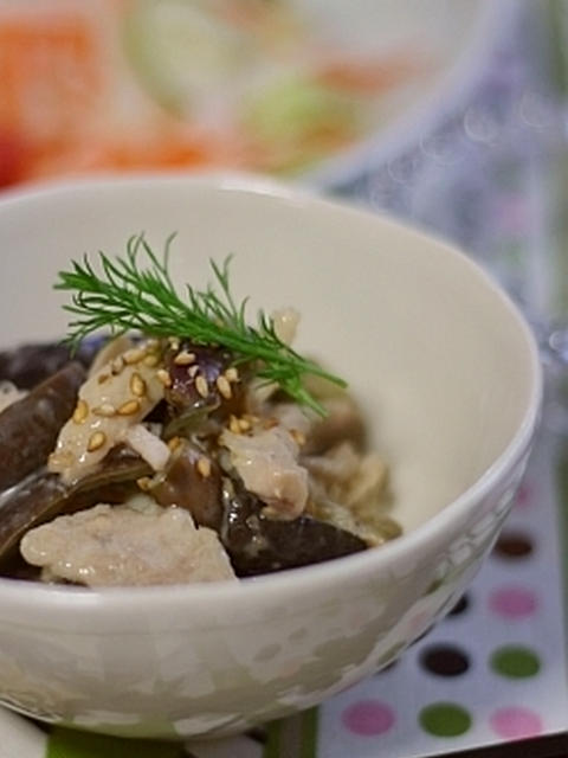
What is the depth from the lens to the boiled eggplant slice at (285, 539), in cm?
38.3
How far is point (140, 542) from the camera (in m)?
0.374
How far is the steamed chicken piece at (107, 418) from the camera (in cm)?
39.2
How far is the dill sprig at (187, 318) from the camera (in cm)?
40.4
